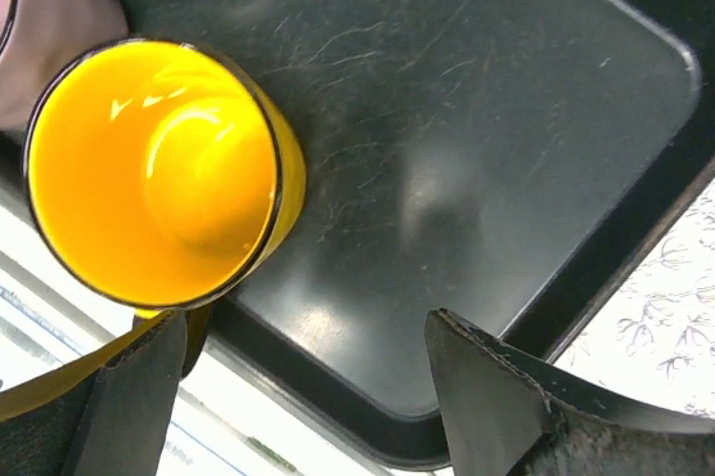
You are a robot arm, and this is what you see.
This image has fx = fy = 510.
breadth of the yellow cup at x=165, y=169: 8.8cm
